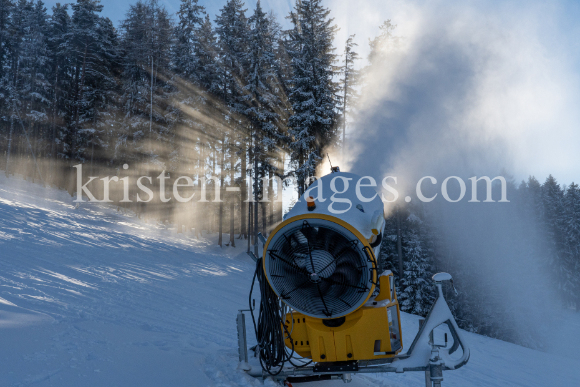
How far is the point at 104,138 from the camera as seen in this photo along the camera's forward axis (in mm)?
30486

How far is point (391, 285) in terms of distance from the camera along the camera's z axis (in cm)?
387

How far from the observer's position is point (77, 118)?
2702 centimetres

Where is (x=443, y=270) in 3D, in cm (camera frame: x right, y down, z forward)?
(1016, 510, 2264)

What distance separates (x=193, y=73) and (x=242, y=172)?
302 inches

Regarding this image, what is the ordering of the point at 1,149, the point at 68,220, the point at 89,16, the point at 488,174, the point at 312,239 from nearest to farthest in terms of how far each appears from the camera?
the point at 312,239 < the point at 68,220 < the point at 488,174 < the point at 89,16 < the point at 1,149

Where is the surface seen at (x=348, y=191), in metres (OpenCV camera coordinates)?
(0.74, -0.02, 4.28)

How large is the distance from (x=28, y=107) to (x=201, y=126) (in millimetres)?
17130

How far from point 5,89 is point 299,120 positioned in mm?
27727

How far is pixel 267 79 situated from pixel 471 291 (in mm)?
20372

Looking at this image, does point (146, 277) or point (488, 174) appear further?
point (488, 174)

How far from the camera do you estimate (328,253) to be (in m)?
3.58

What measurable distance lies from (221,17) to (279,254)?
25760 mm

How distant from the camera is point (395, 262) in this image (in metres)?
21.9

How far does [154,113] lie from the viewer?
25.5m

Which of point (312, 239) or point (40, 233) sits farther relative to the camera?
point (40, 233)

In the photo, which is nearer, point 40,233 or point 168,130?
point 40,233

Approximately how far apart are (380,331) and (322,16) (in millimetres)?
22392

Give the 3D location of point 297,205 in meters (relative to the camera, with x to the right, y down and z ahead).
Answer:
(0.09, 0.14, 4.02)

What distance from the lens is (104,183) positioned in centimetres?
3108

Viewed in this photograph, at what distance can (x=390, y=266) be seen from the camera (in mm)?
22028

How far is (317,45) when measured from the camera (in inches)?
772

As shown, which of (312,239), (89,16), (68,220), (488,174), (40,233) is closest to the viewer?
(312,239)
